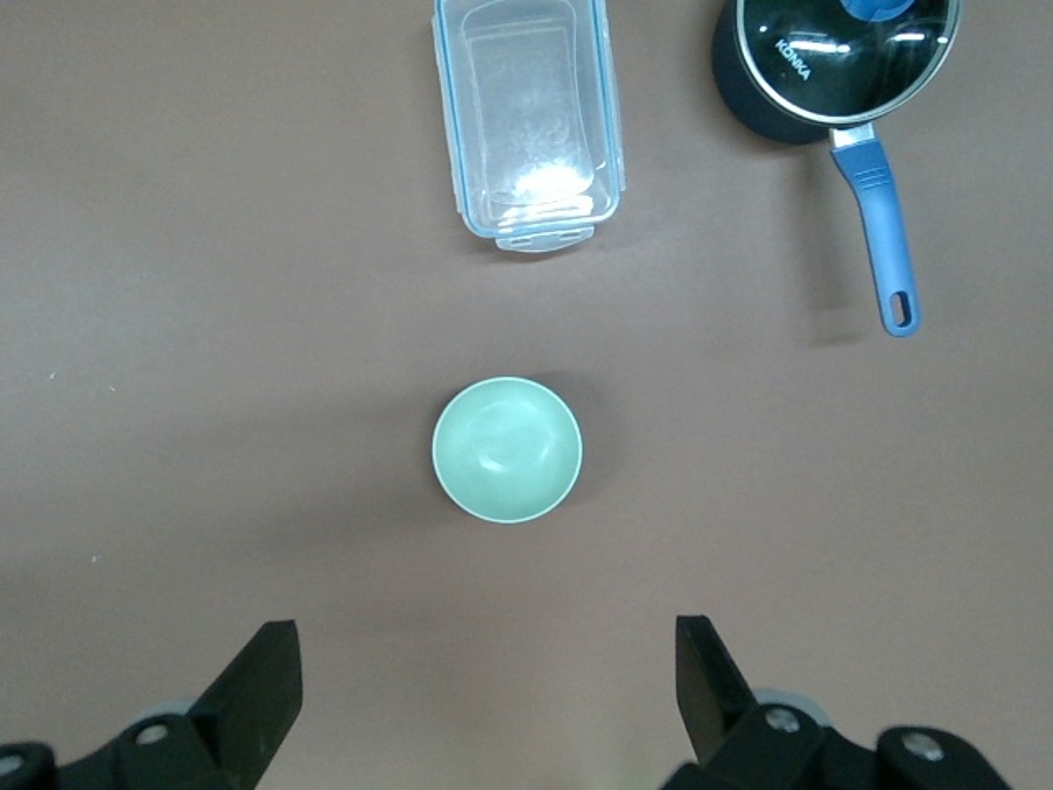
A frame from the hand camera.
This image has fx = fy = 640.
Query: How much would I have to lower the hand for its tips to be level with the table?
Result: 17.8 inches.
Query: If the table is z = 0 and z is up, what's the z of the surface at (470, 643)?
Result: 0.0 inches.
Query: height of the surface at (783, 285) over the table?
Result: 0.0 inches.
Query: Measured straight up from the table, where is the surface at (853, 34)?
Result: 2.4 inches.
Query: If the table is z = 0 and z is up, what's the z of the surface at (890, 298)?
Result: 3.2 inches.
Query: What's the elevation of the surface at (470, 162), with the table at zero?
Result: 1.3 inches.
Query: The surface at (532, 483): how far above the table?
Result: 0.6 inches.
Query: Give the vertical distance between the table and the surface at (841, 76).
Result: 2.4 inches.
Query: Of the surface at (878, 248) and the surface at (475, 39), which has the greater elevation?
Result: The surface at (878, 248).
